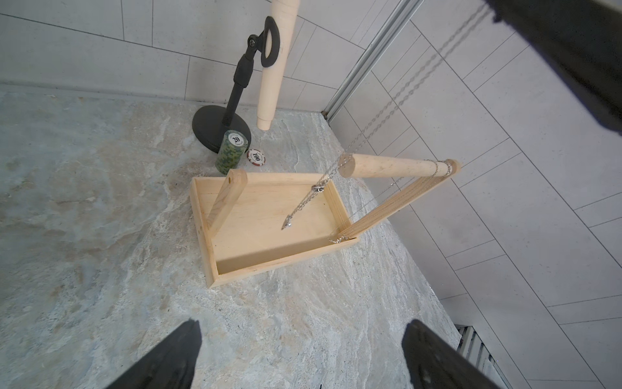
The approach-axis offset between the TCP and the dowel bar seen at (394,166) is 13.0 centimeters.
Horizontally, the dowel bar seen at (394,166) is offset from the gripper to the right.
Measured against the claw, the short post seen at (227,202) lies left.
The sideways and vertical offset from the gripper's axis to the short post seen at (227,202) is 8.5 centimeters left and 2.2 centimeters down.
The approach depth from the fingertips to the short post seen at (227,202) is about 16.1 centimeters.
